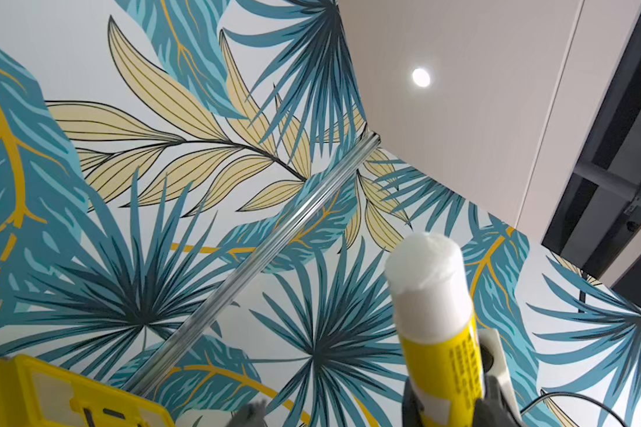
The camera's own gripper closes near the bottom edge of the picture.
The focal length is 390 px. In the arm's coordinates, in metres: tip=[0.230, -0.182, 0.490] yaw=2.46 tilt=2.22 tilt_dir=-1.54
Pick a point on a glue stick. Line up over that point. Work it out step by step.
Glue stick: pixel (424, 270)
Going straight down, the gripper lands at: (367, 416)
Error right in the image ≈ -0.010 m (as if seen from straight overhead; perspective puts the point's pixel right of the landing spot)
Error up in the image ≈ -0.005 m (as if seen from straight overhead; perspective puts the point's pixel above the landing spot)
Image right, in the arm's axes = (cos(yaw), sin(yaw)) = (cos(2.46), sin(2.46)) = (-0.777, 0.630)
Image up, in the arm's axes = (-sin(yaw), cos(yaw)) = (-0.630, -0.777)
Move = error right · image right + error up · image up = -0.010 · (-0.777, 0.630) + (-0.005) · (-0.630, -0.777) = (0.011, -0.002) m
Target = tip + move = (0.230, -0.182) + (0.011, -0.002) = (0.241, -0.184) m
Distance to move = √(0.011² + (-0.002)²) = 0.011 m
Already lined up (within 0.02 m)? 0.011 < 0.02, so yes
